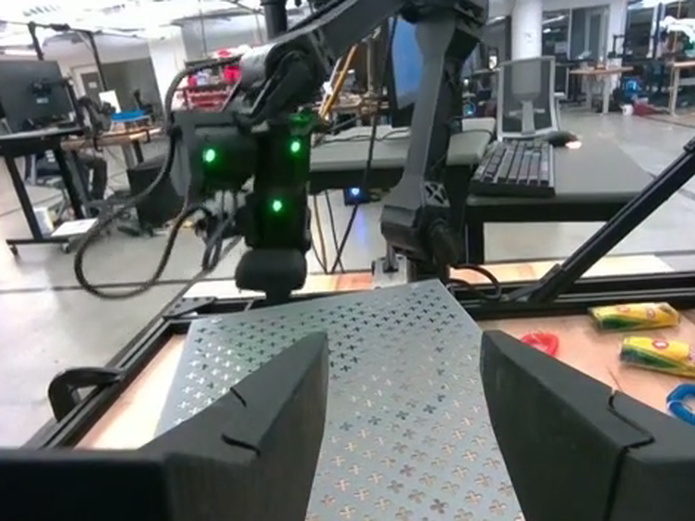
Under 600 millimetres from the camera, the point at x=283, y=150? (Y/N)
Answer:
Y
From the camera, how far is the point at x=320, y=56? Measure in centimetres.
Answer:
43.5 centimetres
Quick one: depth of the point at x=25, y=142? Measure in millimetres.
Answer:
3669 millimetres
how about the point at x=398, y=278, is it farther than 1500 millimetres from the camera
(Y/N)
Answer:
N
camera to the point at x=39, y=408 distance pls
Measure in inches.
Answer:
81.3 inches
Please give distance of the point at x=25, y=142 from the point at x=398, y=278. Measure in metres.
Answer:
4.007 metres
